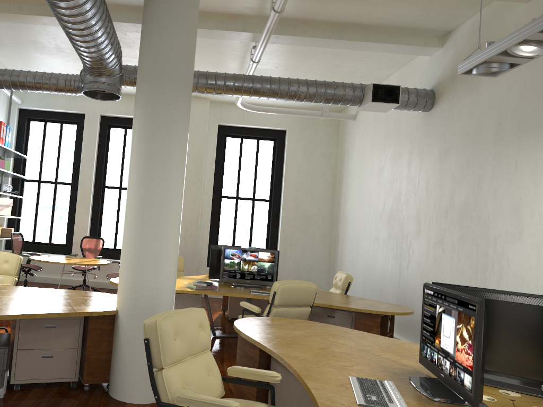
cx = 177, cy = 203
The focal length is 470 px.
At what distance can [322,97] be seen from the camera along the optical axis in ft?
21.8

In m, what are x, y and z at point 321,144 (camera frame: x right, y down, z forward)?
(3.27, -1.34, 10.72)

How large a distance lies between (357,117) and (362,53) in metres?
2.51

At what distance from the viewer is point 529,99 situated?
4.75 m

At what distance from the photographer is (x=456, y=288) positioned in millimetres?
2977

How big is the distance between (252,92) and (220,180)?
435cm

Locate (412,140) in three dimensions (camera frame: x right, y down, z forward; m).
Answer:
(3.58, -0.96, 7.15)

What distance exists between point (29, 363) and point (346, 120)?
26.4 ft

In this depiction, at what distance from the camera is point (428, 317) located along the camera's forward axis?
2.84 metres

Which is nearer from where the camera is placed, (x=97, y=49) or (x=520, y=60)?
(x=520, y=60)

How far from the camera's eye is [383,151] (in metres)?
8.18

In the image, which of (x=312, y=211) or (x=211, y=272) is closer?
(x=211, y=272)

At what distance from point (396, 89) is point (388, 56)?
120 centimetres

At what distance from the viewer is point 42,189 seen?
16.4 meters

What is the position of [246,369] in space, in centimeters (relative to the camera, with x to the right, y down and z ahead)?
(42, 101, 287)

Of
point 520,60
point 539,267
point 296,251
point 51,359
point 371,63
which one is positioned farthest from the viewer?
point 296,251

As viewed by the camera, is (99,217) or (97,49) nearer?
(97,49)

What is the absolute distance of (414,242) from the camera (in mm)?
6827

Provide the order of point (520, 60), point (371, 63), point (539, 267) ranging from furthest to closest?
point (371, 63), point (539, 267), point (520, 60)

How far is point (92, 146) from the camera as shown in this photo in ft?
35.3

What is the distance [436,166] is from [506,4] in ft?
6.81

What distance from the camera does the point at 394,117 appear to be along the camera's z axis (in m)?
7.85

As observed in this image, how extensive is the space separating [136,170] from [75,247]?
693 centimetres
